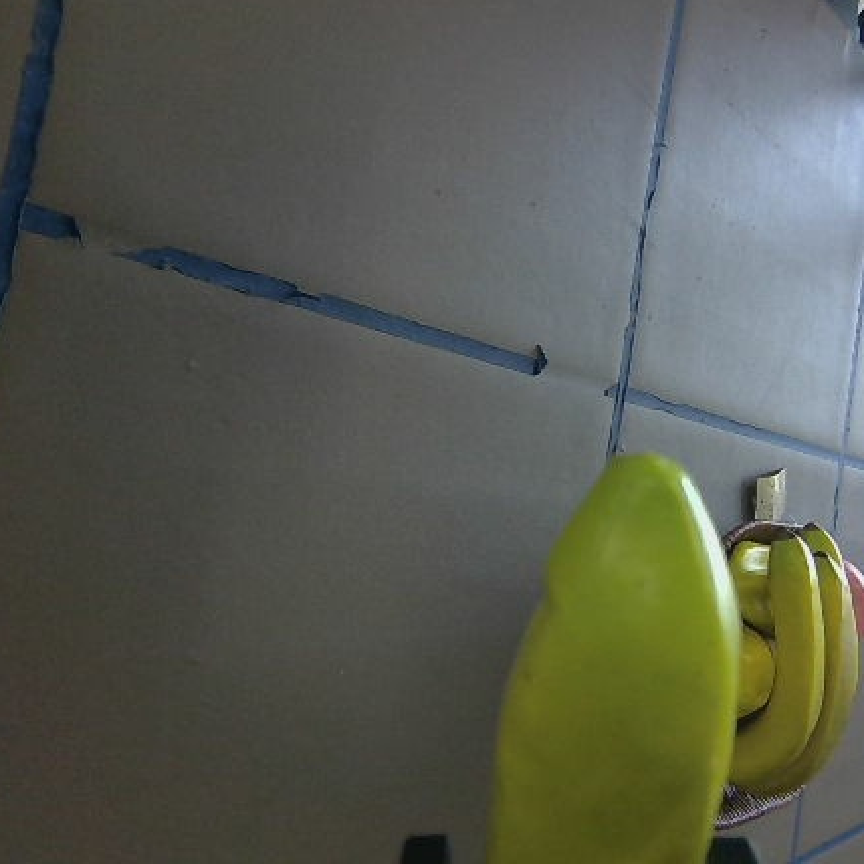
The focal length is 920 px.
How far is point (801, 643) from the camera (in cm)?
63.0
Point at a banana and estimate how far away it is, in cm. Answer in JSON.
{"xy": [775, 736], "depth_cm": 63.5}
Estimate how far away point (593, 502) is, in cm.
19.7
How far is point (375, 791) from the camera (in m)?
0.478
